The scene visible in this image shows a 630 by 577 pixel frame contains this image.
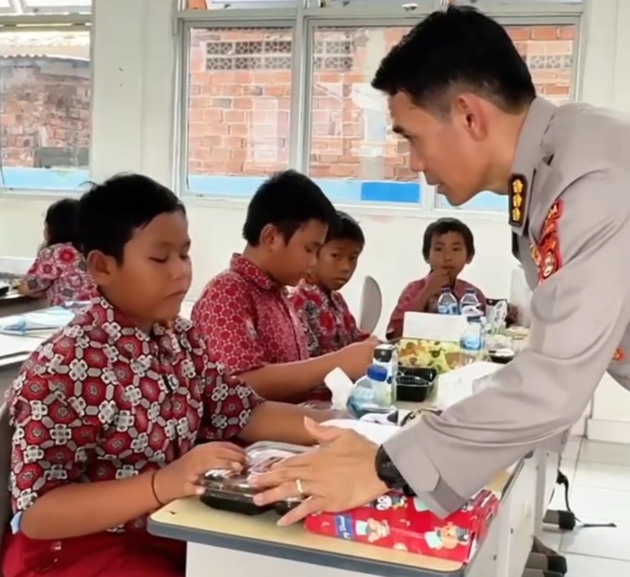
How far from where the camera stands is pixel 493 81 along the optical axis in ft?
3.84

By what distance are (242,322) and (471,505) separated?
996 millimetres

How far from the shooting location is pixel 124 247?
4.86 ft

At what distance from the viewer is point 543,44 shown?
14.9 ft

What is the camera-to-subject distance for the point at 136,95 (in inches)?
200

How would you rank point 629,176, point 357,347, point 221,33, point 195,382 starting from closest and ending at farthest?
point 629,176
point 195,382
point 357,347
point 221,33

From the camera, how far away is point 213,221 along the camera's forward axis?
5027mm

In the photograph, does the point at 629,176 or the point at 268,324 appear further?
the point at 268,324

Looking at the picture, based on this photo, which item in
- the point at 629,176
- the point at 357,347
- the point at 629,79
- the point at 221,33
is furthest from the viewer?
the point at 221,33

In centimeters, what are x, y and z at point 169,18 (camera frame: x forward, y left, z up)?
(496, 86, 159)

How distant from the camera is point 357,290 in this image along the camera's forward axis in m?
4.82

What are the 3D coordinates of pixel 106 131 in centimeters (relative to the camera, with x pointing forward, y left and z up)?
(516, 128, 96)

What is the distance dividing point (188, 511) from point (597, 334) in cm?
60

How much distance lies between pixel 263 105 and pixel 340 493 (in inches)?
166

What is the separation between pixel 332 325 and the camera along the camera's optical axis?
2695 mm

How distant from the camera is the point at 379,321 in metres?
4.15

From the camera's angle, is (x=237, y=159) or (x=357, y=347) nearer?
(x=357, y=347)

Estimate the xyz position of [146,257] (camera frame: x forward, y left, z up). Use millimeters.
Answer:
(1485, 297, 55)

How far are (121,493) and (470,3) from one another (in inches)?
156

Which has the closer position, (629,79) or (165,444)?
(165,444)

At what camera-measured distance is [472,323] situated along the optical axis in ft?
8.89

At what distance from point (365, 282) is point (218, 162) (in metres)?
2.01

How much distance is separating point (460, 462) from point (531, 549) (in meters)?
1.73
